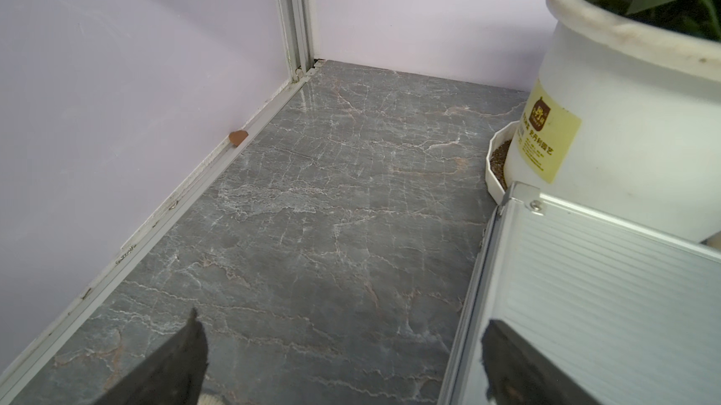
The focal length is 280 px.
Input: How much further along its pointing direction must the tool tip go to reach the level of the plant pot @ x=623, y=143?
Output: About 3.1 inches, forward only.
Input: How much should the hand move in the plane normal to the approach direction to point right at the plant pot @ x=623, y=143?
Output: It's 6.0 inches right and 1.4 inches up in the gripper's frame.
